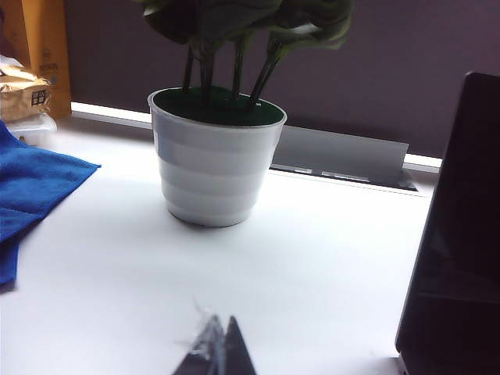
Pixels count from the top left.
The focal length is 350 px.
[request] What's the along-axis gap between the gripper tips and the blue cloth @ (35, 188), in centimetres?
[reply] 30.7 centimetres
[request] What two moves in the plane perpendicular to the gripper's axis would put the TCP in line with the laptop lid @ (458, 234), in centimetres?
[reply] right by 14.1 centimetres, down by 6.2 centimetres
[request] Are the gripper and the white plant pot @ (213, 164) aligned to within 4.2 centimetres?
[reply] no
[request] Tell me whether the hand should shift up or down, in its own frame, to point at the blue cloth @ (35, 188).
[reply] down
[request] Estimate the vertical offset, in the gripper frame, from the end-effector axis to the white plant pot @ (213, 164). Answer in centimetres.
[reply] down by 7.7 centimetres
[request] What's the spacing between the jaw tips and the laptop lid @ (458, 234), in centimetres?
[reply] 20.0 centimetres
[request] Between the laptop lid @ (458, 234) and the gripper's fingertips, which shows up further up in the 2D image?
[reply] the laptop lid @ (458, 234)
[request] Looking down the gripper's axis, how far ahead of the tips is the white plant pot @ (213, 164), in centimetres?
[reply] 26.8 centimetres
